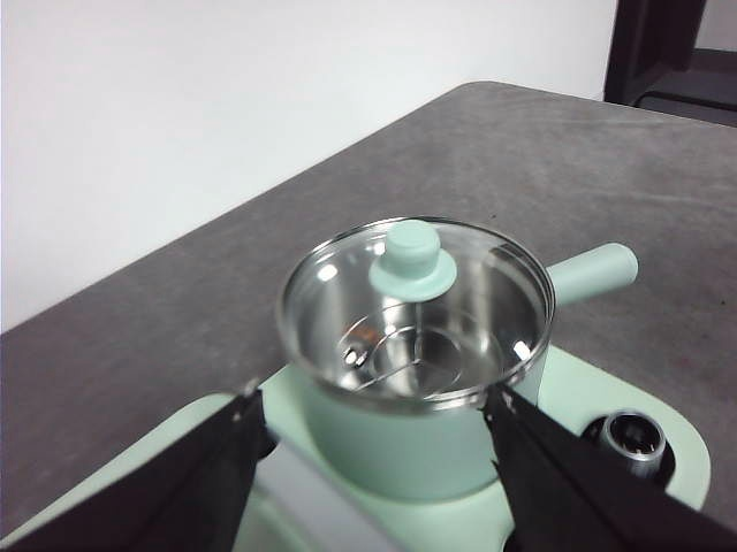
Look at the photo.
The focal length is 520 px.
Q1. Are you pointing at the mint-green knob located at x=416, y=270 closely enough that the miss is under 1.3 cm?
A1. No.

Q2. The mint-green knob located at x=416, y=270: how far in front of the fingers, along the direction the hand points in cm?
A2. 15.7 cm.

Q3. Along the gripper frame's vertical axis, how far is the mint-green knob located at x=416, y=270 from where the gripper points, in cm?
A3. 2.4 cm down.

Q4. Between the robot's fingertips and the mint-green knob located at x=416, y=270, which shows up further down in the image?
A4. The robot's fingertips.

